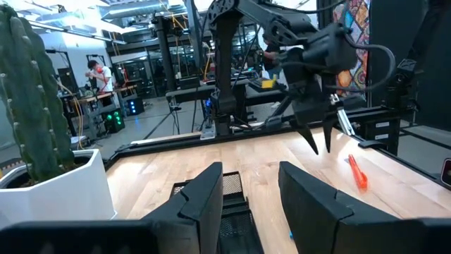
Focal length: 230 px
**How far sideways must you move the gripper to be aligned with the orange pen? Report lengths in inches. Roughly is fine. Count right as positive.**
+9

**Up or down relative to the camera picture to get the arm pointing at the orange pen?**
down

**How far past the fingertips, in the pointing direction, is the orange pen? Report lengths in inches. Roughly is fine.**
11

